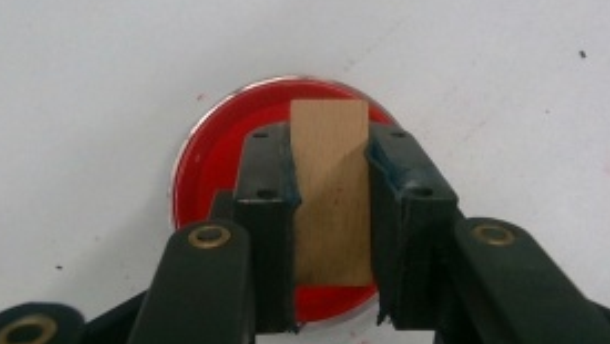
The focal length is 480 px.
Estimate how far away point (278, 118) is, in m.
0.16
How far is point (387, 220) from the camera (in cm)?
9.0
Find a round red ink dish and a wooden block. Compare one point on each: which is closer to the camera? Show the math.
Round red ink dish: pixel (256, 107), depth: about 15.5 cm
Wooden block: pixel (327, 120), depth: about 10.3 cm
Compare the depths: 10.3 < 15.5
Answer: wooden block
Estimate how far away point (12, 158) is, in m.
0.17
